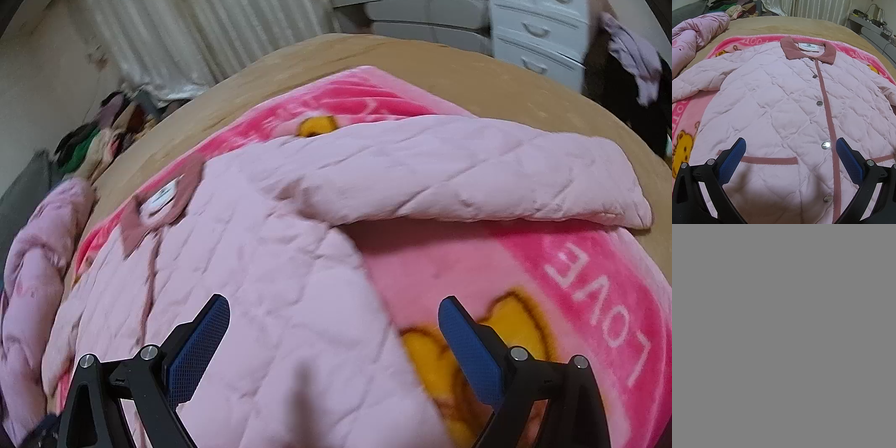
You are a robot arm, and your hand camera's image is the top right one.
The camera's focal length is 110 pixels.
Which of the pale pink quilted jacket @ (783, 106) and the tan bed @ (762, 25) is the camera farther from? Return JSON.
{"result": "tan bed"}
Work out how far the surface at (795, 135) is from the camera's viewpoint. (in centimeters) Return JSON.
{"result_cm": 19.2}
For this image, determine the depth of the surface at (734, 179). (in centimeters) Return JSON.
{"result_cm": 13.8}
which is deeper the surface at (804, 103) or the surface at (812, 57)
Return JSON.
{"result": "surface at (812, 57)"}
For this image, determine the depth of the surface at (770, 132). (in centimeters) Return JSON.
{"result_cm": 19.5}
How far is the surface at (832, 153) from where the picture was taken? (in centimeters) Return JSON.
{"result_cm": 17.1}
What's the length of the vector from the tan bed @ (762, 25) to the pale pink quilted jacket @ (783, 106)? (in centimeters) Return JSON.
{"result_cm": 89.7}
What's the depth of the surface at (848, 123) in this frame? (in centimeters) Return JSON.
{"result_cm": 20.8}
